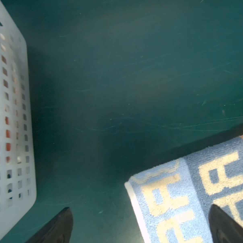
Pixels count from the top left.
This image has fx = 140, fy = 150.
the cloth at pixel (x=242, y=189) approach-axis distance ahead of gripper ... 32mm.
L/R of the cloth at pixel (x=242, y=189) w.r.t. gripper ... Right.
